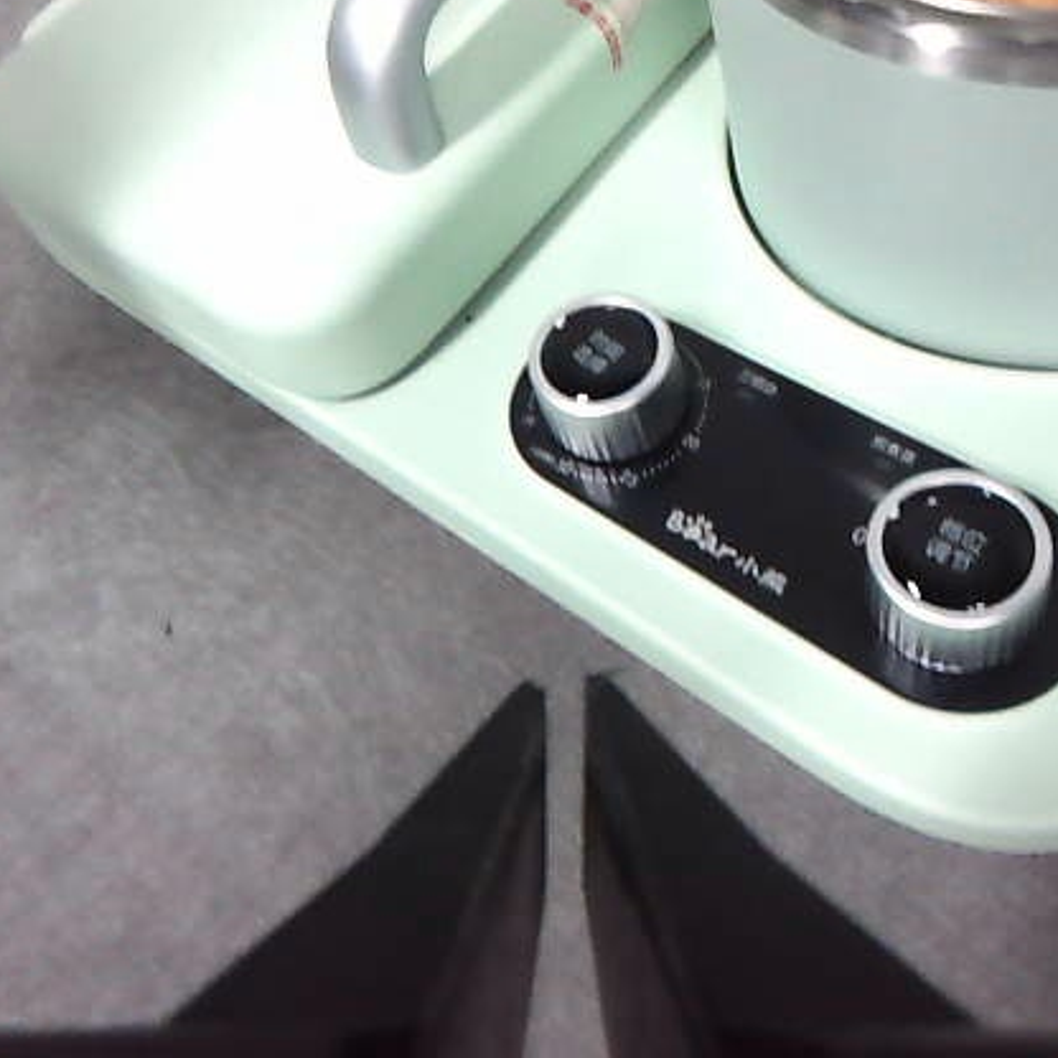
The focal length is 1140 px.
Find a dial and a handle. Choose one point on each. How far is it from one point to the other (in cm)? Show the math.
Dial: at (604, 359), depth ≈ 24.9 cm
Handle: at (390, 1), depth ≈ 25.2 cm
Difference across the image ≈ 9.2 cm
Depth difference = 25.2 - 24.9 = 0.3 cm
Total distance = sqrt(difference across the image^2 + depth difference^2) = sqrt(9.2^2 + 0.3^2) = 9.2 cm
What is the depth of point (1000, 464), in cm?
23.9
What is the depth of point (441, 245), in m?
0.273
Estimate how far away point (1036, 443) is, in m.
0.239
